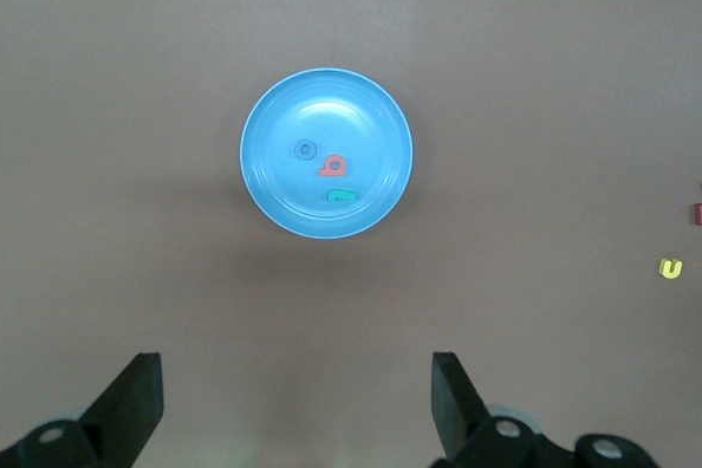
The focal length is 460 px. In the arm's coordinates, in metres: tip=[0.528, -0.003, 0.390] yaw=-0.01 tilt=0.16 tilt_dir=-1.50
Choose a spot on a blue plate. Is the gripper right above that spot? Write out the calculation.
Blue plate: at (325, 145)
Where the gripper would land: (314, 162)
Offset right in the image ≈ 0.014 m
Offset up in the image ≈ 0.018 m
Image right, in the arm's axes = (cos(yaw), sin(yaw)) = (cos(-0.01), sin(-0.01)) = (1.000, -0.010)
Image up, in the arm's axes = (-sin(yaw), cos(yaw)) = (0.010, 1.000)
Move = offset right * image right + offset up * image up = 0.014 * (1.000, -0.010) + 0.018 * (0.010, 1.000) = (0.014, 0.018) m
New position = tip + move = (0.528, -0.003) + (0.014, 0.018) = (0.542, 0.015) m
Length of the move = sqrt(0.014^2 + 0.018^2) = 0.023 m
Lined up (within 0.02 m)? 0.023 >= 0.02, so no
